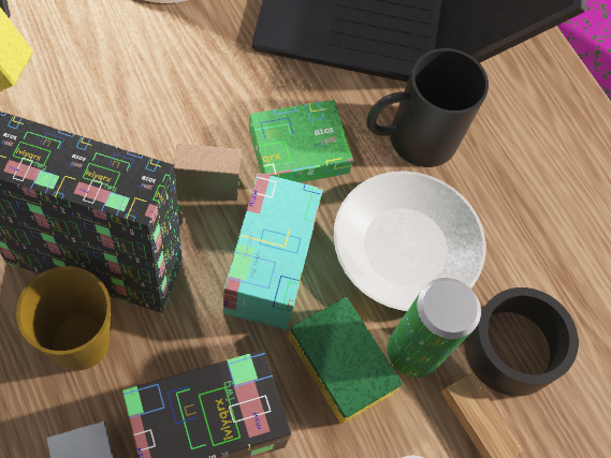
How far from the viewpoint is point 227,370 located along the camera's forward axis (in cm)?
71.2

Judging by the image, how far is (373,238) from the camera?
2.781 ft

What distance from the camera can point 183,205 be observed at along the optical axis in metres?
0.845

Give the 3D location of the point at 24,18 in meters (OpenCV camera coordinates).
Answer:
(-0.316, -0.236, 0.920)

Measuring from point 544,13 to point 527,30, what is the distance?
0.022 metres

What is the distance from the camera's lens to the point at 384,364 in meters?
0.767

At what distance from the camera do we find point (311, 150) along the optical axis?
2.801 ft

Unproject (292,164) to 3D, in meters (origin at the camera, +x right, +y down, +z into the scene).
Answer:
(-0.013, -0.065, 0.845)

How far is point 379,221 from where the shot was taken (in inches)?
33.72

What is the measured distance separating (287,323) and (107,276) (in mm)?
173

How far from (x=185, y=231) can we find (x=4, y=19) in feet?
0.888

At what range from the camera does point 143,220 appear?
2.018 feet

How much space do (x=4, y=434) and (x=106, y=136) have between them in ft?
1.050

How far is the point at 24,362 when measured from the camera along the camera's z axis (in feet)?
2.497

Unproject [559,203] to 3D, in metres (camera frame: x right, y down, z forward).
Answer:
(0.268, -0.027, 0.892)

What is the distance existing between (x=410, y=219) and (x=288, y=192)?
14.7 cm

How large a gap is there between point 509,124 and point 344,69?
0.630 ft

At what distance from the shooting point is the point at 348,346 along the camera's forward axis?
0.770 m
